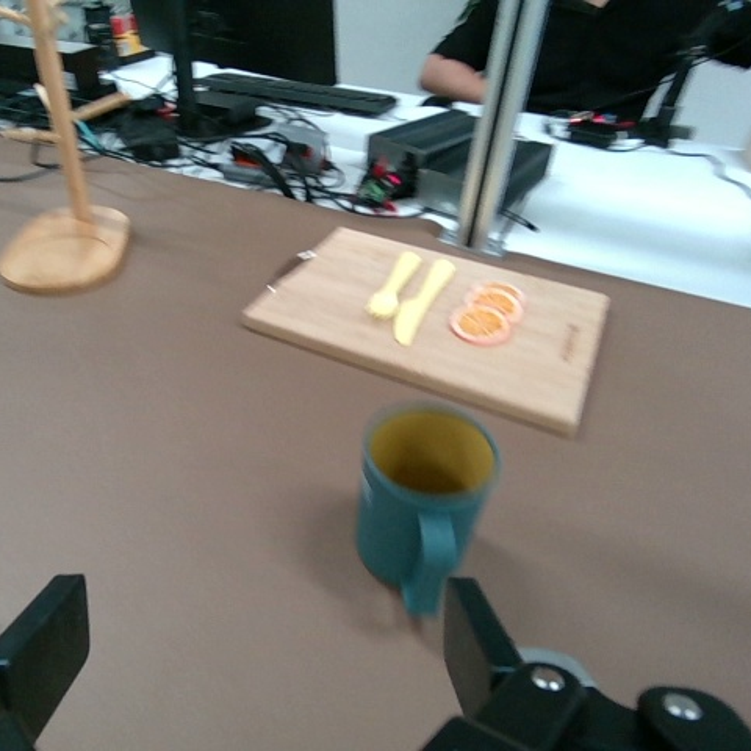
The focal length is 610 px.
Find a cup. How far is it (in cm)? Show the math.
Location: (429, 457)
Endpoints: (377, 578), (452, 406)
Size in the image = sqrt((452 - 377)**2 + (578 - 406)**2) = 188 px
Actual size ~ 12.5 cm
Distance = focal length * actual size / size in the image = 610 * 12.5 / 188 = 40.6 cm
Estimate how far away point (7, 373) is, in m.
0.563
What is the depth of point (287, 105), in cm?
128.1
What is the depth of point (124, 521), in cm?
43.6
